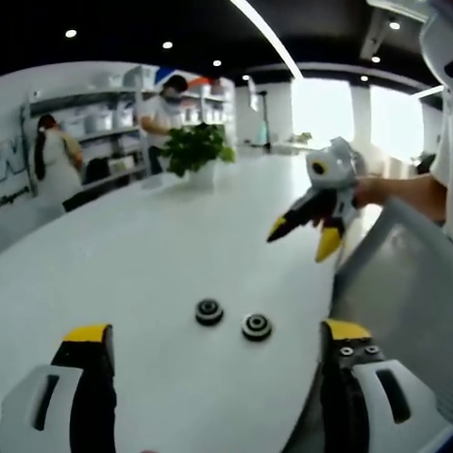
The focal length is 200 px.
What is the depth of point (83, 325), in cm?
27.9
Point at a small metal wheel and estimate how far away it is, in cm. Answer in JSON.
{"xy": [209, 310], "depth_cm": 28.1}
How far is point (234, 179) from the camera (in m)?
1.033
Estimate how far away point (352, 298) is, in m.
0.272
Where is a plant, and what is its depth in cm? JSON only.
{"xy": [192, 146], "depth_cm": 82.2}
